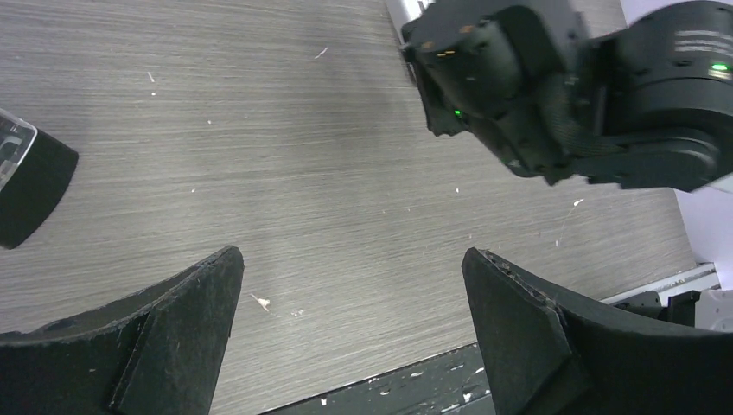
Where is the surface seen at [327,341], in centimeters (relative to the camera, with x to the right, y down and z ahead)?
(-4.0, 13.7, 38.3)

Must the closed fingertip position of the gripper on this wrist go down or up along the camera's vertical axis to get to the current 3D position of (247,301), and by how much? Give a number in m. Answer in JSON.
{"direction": "down", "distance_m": 0.071}

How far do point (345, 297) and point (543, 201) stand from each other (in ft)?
1.12

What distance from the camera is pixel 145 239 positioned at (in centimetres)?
33.4

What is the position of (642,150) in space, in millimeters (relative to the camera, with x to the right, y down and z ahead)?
(127, -27, 170)

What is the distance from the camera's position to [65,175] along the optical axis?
309mm

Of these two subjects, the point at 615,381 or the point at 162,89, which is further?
the point at 162,89

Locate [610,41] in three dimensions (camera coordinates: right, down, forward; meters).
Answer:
(0.136, -0.093, 0.205)

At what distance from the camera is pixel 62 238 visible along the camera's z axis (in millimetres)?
309

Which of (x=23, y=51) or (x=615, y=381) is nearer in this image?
(x=615, y=381)

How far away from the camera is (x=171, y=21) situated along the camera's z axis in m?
0.38

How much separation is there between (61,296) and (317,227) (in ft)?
0.74

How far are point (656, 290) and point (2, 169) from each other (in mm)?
842

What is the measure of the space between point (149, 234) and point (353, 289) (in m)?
0.21

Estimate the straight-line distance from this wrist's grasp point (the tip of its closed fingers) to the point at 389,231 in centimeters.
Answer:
28.9

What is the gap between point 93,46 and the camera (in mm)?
346

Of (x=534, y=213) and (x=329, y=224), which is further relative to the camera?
(x=534, y=213)

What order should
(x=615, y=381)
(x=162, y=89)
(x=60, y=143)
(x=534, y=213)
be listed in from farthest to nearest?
(x=534, y=213), (x=162, y=89), (x=60, y=143), (x=615, y=381)

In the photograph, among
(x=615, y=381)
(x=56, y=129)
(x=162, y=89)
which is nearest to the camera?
(x=615, y=381)

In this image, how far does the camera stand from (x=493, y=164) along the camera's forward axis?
20.67 inches

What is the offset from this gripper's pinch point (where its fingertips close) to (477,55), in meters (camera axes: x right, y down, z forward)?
(0.055, -0.089, 0.023)

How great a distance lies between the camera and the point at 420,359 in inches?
16.63

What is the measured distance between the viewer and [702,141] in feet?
0.53

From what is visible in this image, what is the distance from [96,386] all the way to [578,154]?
212 millimetres

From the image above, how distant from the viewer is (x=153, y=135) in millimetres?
352

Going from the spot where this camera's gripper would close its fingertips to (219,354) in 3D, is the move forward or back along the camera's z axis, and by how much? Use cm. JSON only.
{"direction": "back", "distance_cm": 2.8}

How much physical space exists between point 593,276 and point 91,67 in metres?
0.69
